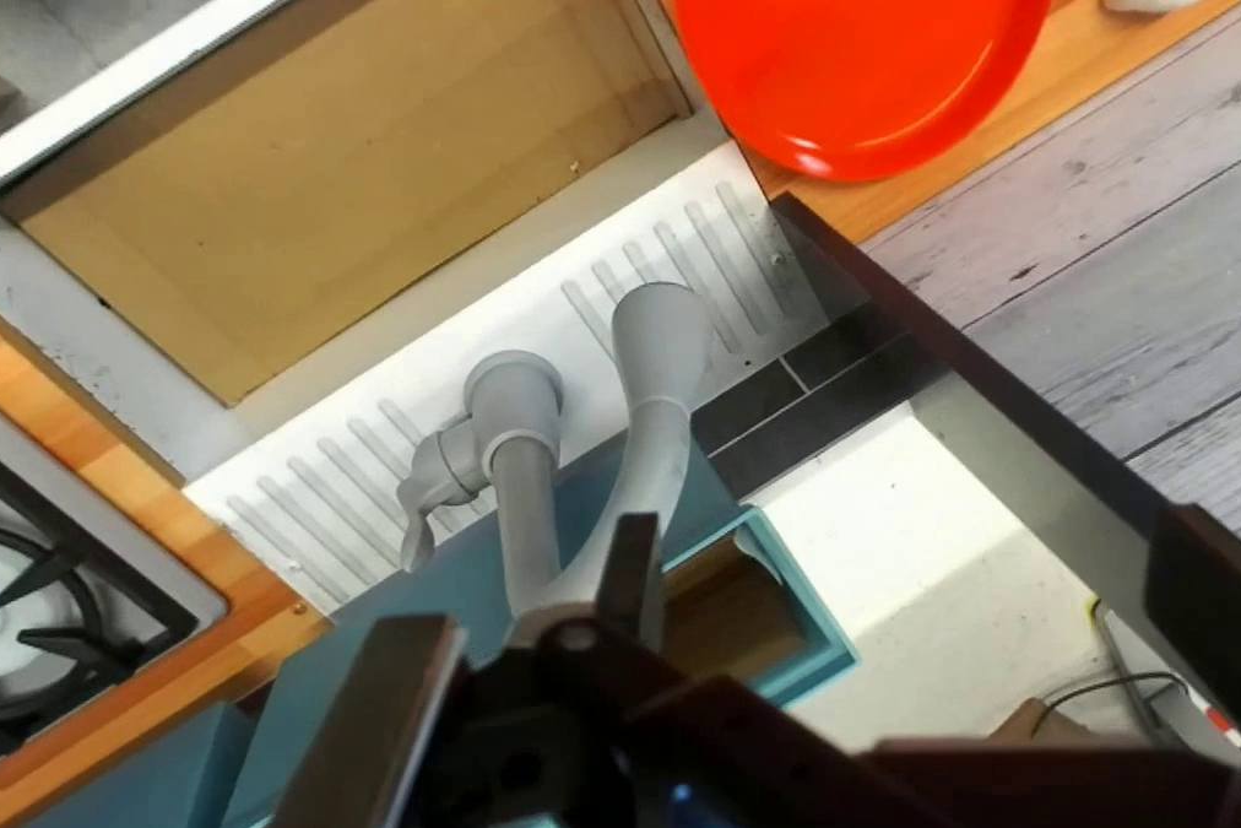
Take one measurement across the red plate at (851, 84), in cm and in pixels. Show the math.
Physical span ≈ 14.5 cm
Opposite edges: (705, 90), (1007, 90)
Apparent span = 1007 − 705 = 302 px
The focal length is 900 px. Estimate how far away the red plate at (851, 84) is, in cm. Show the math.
Depth = focal length × physical span / apparent span = 900 × 14.5 / 302 = 43.2 cm
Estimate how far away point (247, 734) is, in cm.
45.2
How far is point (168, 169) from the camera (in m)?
0.459
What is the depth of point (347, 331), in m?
0.519
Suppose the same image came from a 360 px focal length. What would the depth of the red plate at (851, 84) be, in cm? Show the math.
Depth = focal length × physical span / apparent span = 360 × 14.5 / 302 = 17.3 cm
